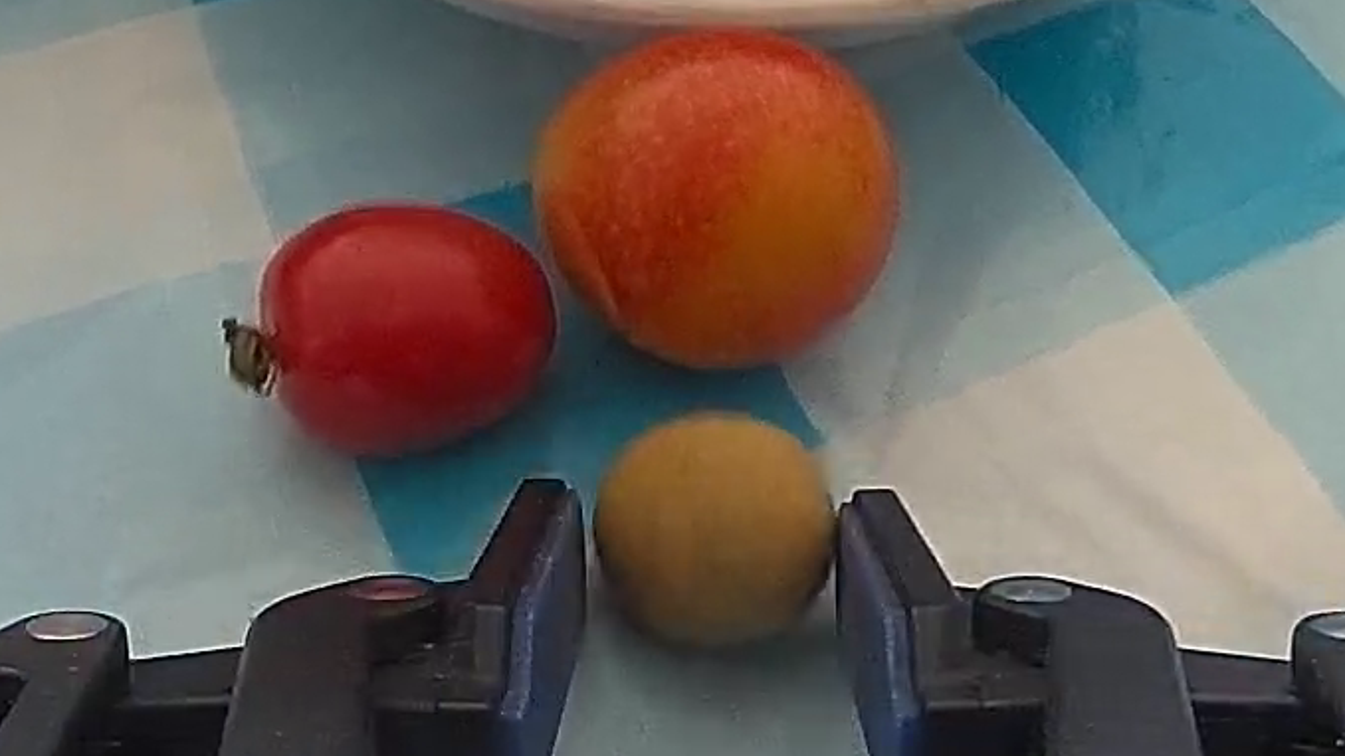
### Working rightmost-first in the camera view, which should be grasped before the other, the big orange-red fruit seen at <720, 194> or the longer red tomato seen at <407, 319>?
the big orange-red fruit

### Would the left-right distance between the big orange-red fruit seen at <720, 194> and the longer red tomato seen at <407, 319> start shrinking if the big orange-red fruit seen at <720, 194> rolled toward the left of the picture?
yes

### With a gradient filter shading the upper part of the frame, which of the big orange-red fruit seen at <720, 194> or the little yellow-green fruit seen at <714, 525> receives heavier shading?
the big orange-red fruit

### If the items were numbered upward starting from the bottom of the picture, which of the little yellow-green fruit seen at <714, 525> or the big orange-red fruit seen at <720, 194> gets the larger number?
the big orange-red fruit

